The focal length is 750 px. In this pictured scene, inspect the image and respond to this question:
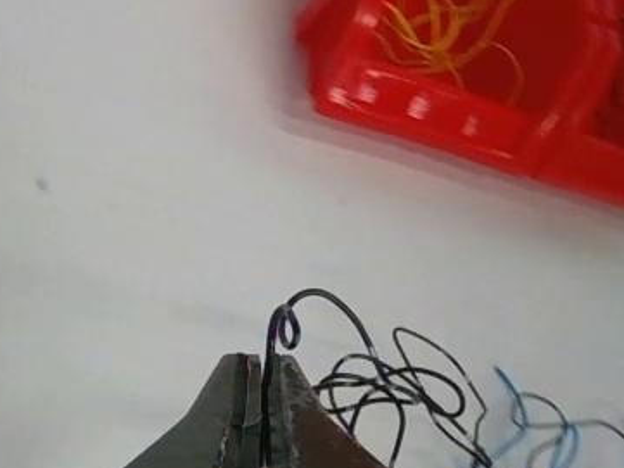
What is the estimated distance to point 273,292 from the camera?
31.2 centimetres

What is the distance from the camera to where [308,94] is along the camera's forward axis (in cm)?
35.9

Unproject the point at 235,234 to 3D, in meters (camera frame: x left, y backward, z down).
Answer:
(0.032, -0.313, 0.000)

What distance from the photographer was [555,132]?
1.192 ft

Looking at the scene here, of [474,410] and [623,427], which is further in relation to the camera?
[623,427]

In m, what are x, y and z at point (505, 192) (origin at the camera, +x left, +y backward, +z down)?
(-0.101, -0.402, -0.021)

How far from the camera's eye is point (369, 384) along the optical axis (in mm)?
318

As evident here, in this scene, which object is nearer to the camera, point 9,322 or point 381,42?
point 9,322

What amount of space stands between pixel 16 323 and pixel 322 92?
0.155 meters

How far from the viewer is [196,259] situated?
30.0cm

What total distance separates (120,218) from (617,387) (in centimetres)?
26.8

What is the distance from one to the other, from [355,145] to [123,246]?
128mm

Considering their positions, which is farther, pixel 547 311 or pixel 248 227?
pixel 547 311

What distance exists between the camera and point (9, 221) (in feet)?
0.881

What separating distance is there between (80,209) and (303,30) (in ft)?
0.467

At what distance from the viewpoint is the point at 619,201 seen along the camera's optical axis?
0.403 meters

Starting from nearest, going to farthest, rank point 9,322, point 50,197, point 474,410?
point 9,322 < point 50,197 < point 474,410

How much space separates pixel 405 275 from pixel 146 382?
0.440 feet

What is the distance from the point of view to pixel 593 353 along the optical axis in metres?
0.392

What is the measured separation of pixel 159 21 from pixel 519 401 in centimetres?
24.0

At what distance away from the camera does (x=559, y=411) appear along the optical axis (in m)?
0.365

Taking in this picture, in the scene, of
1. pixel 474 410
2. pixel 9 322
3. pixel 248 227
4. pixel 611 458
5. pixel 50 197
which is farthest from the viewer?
pixel 611 458

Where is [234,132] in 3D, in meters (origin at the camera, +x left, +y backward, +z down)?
(0.034, -0.331, -0.044)
